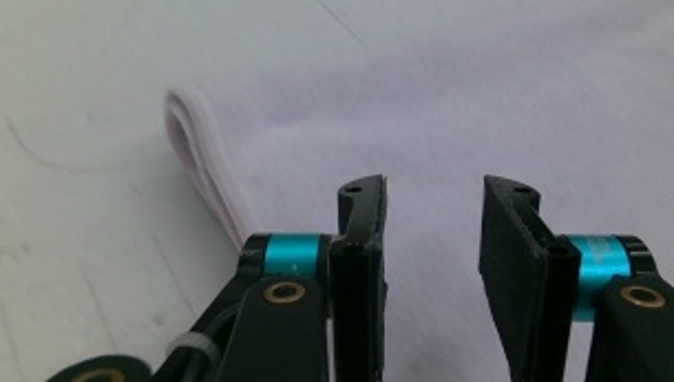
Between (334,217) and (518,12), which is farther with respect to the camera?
(518,12)

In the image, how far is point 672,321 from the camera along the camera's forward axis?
59mm

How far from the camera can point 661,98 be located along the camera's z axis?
9.50 inches

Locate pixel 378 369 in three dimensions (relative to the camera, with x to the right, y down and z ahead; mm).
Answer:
(7, 30, 80)

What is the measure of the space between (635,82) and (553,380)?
0.770 ft

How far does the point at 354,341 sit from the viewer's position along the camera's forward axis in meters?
0.077

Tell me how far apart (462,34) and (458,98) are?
0.185 ft

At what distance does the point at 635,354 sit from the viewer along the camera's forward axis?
55 mm

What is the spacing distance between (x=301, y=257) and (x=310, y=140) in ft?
0.351

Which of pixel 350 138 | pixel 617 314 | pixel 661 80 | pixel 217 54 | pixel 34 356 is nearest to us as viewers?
pixel 617 314

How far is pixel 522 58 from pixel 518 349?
0.681 ft

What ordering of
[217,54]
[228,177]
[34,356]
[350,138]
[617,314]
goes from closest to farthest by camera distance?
[617,314] → [34,356] → [228,177] → [350,138] → [217,54]

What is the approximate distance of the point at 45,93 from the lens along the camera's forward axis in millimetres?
184

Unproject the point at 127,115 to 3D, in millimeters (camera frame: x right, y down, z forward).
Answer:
(-75, -27, 182)

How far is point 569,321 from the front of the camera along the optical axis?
0.232 feet

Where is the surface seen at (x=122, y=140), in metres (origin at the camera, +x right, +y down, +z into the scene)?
(-0.074, -0.018, 0.175)

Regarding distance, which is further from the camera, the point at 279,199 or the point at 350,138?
the point at 350,138

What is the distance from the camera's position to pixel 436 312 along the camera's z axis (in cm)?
14.5

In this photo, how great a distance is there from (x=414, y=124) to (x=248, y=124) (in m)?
0.068

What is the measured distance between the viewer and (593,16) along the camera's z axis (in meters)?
0.284

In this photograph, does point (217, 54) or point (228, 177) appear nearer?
point (228, 177)

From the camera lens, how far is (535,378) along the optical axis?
0.239ft

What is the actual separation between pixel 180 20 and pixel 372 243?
188 mm
